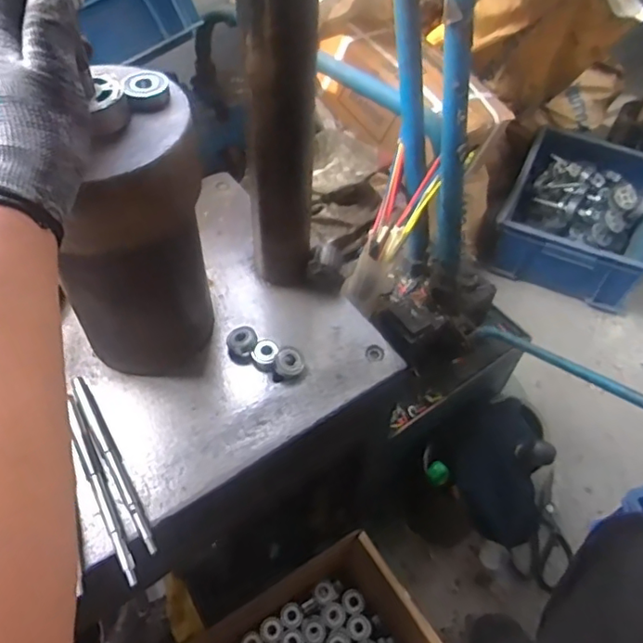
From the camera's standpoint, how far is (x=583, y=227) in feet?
3.985

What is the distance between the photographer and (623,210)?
48.19 inches

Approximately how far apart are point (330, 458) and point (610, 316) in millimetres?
740

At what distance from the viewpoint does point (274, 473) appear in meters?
0.710

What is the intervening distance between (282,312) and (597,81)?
1136 mm

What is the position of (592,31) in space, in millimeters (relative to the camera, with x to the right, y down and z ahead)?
(489, -528, 1003)

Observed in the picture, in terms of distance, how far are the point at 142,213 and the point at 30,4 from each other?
0.473ft

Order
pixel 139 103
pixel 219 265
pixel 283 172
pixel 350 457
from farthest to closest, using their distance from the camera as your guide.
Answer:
pixel 350 457
pixel 219 265
pixel 283 172
pixel 139 103

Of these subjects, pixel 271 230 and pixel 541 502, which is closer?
pixel 271 230

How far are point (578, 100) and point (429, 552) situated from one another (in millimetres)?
1083

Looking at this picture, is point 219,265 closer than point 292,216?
No

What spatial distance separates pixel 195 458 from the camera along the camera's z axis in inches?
19.97

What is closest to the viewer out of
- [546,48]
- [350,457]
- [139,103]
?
[139,103]

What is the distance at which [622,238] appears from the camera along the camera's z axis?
123.1cm

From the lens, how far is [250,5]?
397mm

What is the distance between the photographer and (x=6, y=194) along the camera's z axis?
0.272 meters

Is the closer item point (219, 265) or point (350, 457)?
point (219, 265)

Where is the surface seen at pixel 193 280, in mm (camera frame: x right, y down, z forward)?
(-127, -41, 541)

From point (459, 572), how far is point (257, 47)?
78.5 cm

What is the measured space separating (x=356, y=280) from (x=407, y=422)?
0.660 ft

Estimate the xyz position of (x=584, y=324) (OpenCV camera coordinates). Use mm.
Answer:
(532, 3, 1156)

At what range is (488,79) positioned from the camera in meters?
1.153

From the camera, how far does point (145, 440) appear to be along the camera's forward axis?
1.691 ft
